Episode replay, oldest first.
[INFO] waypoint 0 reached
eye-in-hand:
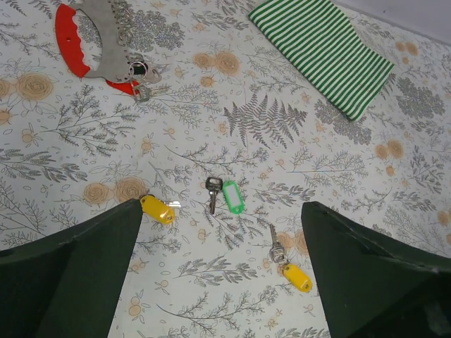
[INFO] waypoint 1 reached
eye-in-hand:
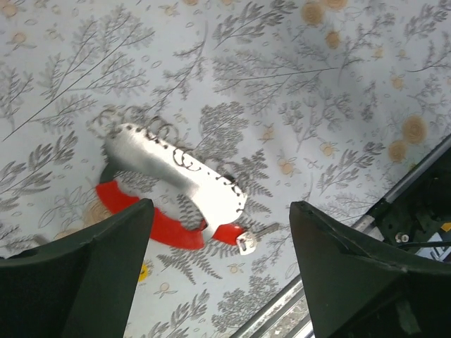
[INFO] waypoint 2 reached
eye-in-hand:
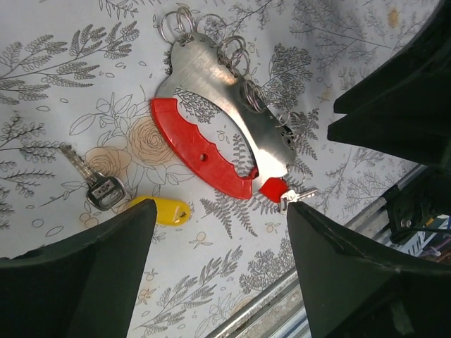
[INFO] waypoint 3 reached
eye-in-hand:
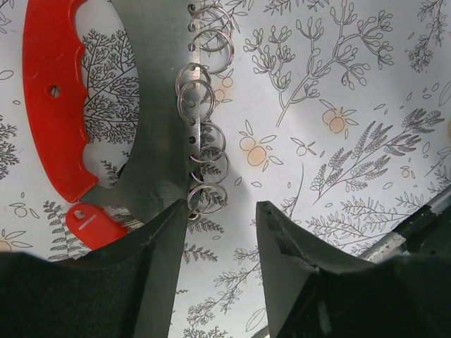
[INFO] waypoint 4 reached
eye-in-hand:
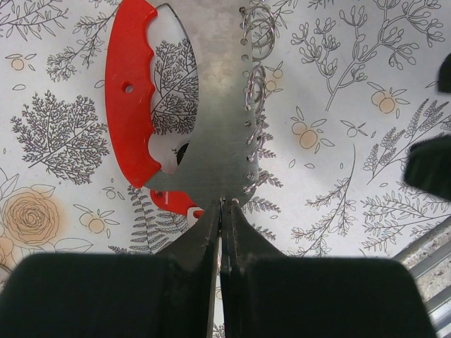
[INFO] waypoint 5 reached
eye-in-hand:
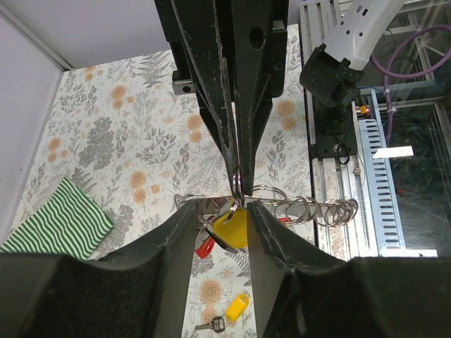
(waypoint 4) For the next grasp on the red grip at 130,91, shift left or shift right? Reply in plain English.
The red grip at 130,91 lies to the gripper's left.
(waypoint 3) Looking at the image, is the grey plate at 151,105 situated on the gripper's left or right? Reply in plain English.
Aligning the TCP with the grey plate at 151,105 requires a shift to the left.
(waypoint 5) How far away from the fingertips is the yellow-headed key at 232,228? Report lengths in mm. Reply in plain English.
Measured from the fingertips, the yellow-headed key at 232,228 is 19 mm away.
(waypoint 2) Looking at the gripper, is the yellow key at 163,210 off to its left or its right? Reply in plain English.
Measured against the claw, the yellow key at 163,210 lies left.
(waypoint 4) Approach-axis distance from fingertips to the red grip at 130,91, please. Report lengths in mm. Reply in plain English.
Along where the gripper points, the separation between its tips and the red grip at 130,91 is 66 mm.
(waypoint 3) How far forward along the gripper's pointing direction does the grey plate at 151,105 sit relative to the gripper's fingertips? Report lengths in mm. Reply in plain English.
The grey plate at 151,105 lies ahead of the gripper tips, along the gripper axis, by 46 mm.
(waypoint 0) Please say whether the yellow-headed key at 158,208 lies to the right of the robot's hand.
No.
